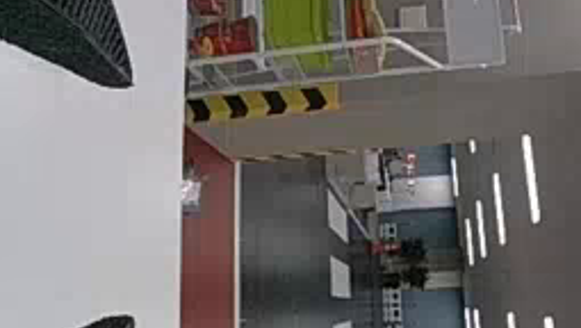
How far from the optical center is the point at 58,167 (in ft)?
1.409

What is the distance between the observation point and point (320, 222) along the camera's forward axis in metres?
6.276

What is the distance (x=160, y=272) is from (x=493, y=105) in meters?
2.171

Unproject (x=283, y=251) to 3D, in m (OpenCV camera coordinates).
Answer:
(-0.055, 0.774, 4.329)

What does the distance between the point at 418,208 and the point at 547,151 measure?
6.551 m

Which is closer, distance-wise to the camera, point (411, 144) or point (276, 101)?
point (276, 101)

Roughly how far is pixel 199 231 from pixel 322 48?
1383mm

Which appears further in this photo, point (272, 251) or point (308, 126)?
point (272, 251)

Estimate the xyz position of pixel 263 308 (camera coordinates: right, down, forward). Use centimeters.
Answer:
(-19.9, 107.4, 362.5)

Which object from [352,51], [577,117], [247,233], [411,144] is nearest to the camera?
[352,51]

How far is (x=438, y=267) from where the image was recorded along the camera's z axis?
11016 mm

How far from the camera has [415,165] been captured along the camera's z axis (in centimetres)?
1092.9

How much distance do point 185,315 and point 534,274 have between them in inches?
214.56

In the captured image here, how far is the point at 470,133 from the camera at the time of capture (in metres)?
2.691

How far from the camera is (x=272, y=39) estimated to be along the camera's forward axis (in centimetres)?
167.1

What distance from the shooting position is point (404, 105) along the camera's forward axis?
2.364 m

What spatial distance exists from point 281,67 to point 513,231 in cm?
681.5

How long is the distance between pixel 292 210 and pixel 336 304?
9.014 feet

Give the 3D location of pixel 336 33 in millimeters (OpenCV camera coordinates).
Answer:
(181, -507, 1953)

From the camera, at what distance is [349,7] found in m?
1.622

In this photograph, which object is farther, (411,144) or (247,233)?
(247,233)

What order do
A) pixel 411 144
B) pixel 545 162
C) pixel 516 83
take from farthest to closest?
pixel 545 162, pixel 411 144, pixel 516 83

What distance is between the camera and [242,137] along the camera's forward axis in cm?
276.4
